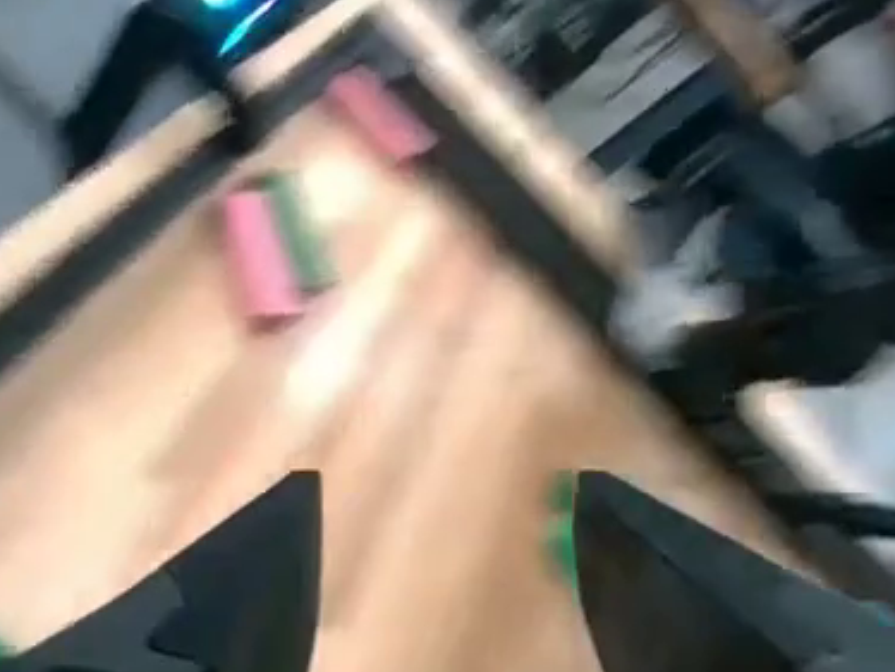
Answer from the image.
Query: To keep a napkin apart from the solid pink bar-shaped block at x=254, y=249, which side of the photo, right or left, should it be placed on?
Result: Right.
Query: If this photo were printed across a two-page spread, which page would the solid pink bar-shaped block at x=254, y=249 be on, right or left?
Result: Left.
